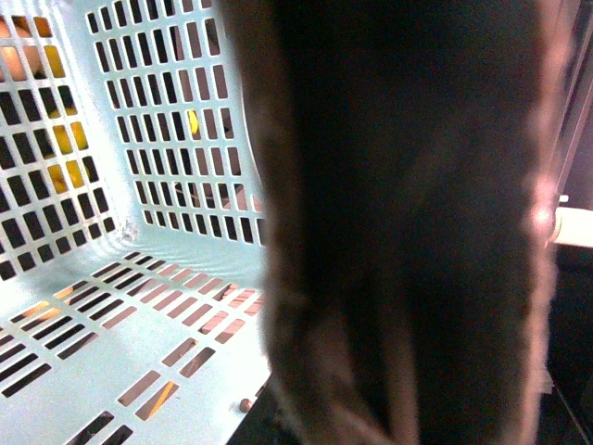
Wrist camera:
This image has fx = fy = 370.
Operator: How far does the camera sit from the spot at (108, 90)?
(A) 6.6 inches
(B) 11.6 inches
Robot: (B)
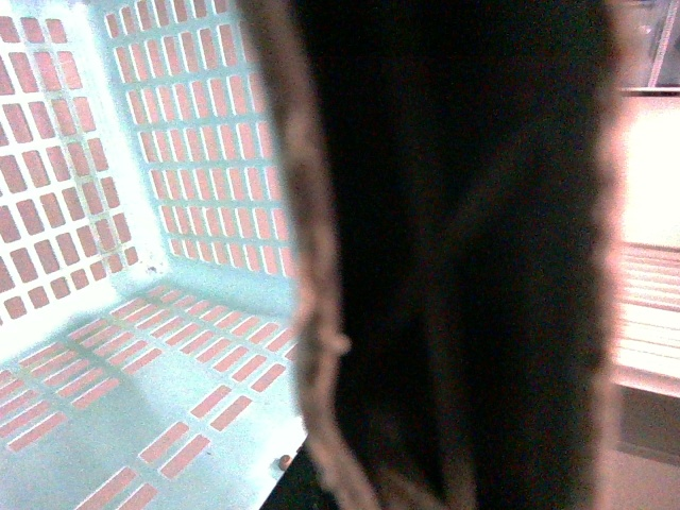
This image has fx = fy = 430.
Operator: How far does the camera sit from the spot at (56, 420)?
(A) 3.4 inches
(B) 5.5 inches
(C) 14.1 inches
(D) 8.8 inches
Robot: (D)
